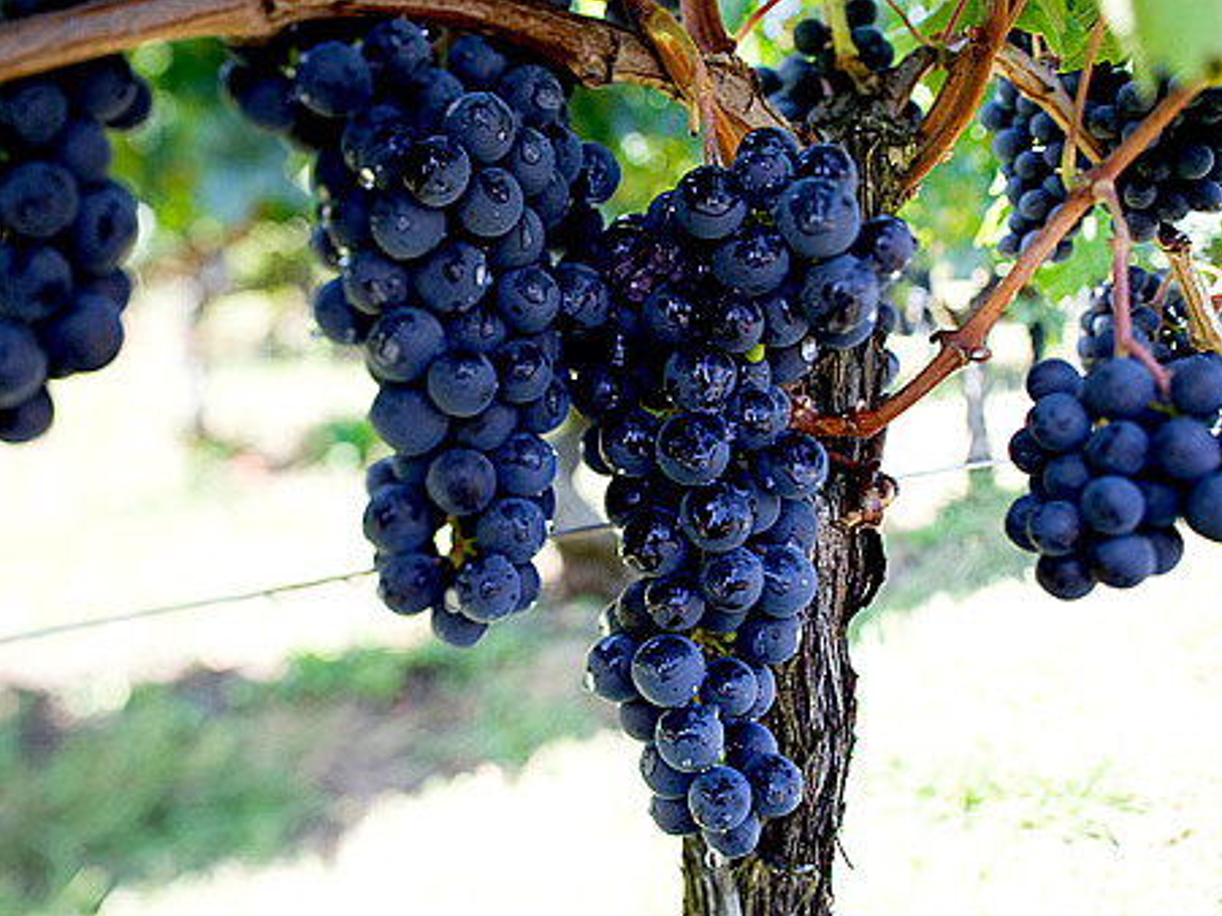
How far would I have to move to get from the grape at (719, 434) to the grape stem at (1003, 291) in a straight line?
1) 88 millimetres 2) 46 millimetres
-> 1
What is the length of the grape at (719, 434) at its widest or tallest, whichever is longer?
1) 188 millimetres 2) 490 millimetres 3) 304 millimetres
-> 1
